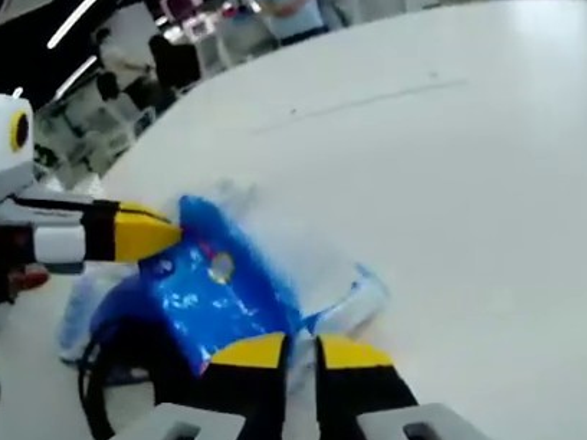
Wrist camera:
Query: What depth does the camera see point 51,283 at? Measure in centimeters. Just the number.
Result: 35.5
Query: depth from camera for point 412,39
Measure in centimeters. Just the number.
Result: 48.5
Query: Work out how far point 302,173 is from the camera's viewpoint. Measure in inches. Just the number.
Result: 11.3
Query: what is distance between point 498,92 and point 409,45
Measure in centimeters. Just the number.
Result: 27.8
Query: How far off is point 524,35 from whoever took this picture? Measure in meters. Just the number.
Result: 0.339
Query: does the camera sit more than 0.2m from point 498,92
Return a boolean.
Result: True
